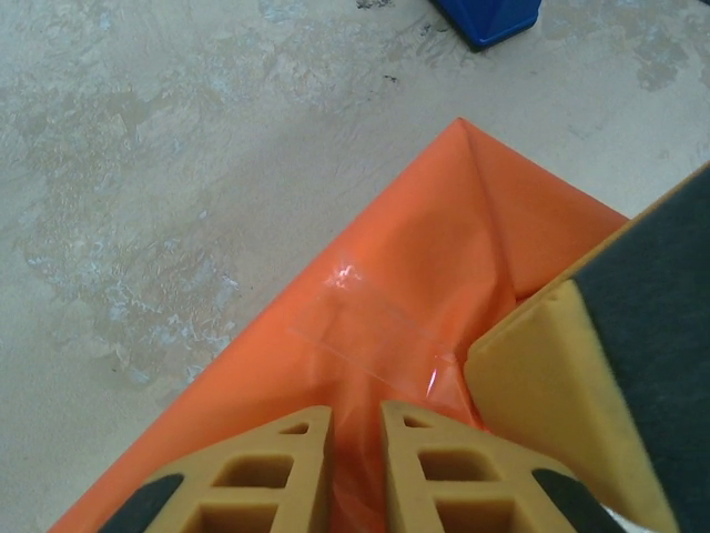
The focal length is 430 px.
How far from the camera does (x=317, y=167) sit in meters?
0.282

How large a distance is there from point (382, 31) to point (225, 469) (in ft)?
1.083

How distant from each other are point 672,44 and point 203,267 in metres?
0.397

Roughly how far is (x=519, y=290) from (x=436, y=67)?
26.2 centimetres

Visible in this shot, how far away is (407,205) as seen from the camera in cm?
11.0

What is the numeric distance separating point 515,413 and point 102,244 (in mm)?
253

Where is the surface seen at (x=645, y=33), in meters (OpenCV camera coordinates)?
(0.237, -0.185, 0.344)

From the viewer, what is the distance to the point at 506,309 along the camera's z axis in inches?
3.98

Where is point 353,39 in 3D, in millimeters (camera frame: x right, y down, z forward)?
(2, -165, 318)

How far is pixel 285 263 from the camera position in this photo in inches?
10.23

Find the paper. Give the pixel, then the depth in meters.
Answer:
(444,245), 0.106 meters

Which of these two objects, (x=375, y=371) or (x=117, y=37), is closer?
(x=375, y=371)

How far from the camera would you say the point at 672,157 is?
12.14 inches

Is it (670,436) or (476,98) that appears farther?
(476,98)

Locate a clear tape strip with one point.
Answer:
(376, 333)

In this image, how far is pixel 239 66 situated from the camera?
302mm

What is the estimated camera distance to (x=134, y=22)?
307 millimetres

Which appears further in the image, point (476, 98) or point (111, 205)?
point (476, 98)

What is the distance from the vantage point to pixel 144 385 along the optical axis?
232 mm
